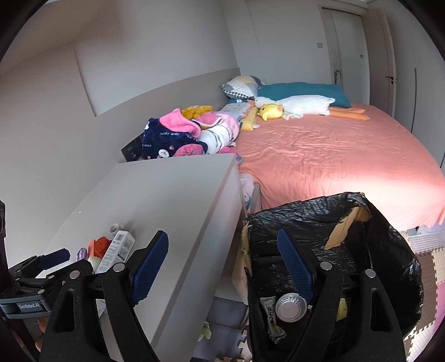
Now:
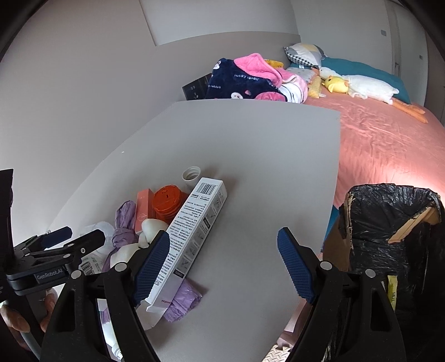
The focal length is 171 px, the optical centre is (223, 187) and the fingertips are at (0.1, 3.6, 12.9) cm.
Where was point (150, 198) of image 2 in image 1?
[94, 245]
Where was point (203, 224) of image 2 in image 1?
[118, 257]
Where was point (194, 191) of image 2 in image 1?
[114, 239]
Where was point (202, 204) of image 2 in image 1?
[116, 246]
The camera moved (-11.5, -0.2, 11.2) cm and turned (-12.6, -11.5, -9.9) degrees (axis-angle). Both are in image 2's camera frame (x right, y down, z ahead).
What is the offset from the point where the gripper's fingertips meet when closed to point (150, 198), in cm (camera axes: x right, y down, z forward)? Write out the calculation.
Same point in image 1: (94, 245)
Lens distortion: too large to triangulate
Depth by eye ≈ 21.0 cm
Right of the camera ≈ -9.5 cm
Down from the camera ≈ 1.4 cm
From the fingertips = (right, down, depth) − fingertips = (-9.5, 1.4, 21.0) − (0.1, 3.6, 12.9) = (-9.6, -2.2, 8.1) cm
If I closed now, would that point be between the fingertips? no
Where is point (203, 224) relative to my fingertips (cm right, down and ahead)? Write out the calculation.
Same point in image 1: (118, 257)
Lens distortion: too large to triangulate
Depth by eye ≈ 16.2 cm
Right of the camera = (x − centre x) × depth ÷ focal length = (203 − 223) × 16.2 ÷ 171 = -1.9 cm
Down from the camera = (y − centre y) × depth ÷ focal length = (224 − 187) × 16.2 ÷ 171 = 3.5 cm
From the fingertips = (right, down, depth) − fingertips = (-1.9, 3.5, 16.2) − (0.1, 3.6, 12.9) = (-2.0, -0.1, 3.3) cm
If I closed now, would that point be between the fingertips? no
